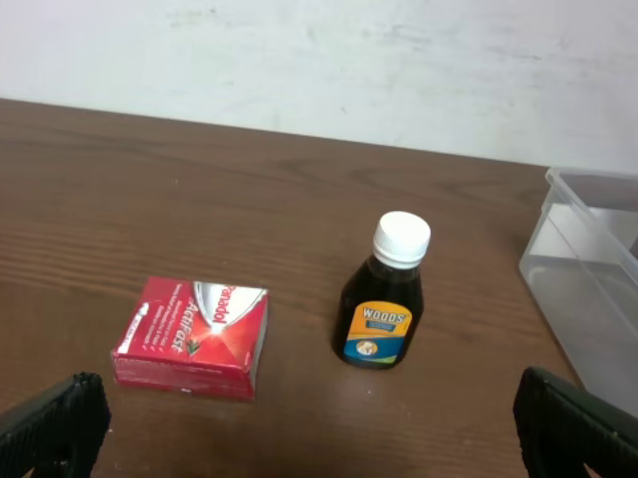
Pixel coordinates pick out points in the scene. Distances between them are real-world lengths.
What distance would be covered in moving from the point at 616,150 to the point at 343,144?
37.4 cm

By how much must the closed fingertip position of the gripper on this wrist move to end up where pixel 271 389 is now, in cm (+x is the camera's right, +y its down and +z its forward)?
(-2.6, 6.4, 18.3)

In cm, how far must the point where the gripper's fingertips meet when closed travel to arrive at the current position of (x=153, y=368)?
19.1

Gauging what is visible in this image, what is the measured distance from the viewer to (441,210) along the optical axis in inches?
19.26

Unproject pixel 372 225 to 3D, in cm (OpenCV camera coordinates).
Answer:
(5.5, -1.4, 44.7)

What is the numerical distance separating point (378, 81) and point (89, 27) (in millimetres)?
374

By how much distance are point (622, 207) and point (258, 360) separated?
356 mm

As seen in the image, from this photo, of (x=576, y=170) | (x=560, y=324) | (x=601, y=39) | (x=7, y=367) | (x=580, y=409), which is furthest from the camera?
(x=601, y=39)

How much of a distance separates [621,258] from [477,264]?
0.14 metres

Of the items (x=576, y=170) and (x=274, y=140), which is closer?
(x=576, y=170)

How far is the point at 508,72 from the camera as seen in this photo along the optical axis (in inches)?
21.55

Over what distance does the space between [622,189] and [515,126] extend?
22.0 centimetres

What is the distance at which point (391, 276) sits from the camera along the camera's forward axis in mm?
253

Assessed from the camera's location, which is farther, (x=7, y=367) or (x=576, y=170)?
(x=576, y=170)

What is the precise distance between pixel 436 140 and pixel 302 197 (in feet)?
0.79

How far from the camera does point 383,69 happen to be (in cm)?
55.1

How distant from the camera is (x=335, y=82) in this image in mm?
563

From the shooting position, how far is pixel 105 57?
55.4 centimetres

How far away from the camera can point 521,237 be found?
46.6 centimetres

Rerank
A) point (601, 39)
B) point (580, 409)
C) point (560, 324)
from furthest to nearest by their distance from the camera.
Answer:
point (601, 39) > point (560, 324) > point (580, 409)

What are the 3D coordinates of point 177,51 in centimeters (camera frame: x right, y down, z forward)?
(-18.2, -24.2, 54.6)

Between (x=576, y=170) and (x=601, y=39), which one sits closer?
(x=576, y=170)

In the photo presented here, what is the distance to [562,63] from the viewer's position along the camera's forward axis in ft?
1.77

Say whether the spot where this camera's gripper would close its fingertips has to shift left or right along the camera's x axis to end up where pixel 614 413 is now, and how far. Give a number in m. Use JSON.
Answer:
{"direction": "right", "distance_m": 0.053}

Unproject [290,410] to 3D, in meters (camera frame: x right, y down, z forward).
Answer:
(-0.018, 0.107, 0.268)

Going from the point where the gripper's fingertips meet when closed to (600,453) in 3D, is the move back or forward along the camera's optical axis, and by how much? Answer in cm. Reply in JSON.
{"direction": "back", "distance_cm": 2.5}

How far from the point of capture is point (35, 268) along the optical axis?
0.34m
